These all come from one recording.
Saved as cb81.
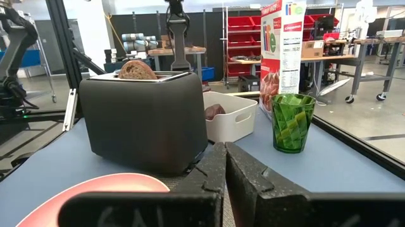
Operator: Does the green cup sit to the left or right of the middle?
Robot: right
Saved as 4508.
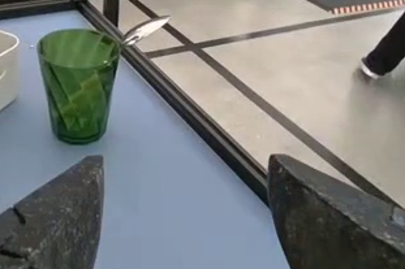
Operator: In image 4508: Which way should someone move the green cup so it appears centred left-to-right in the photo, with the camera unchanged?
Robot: right
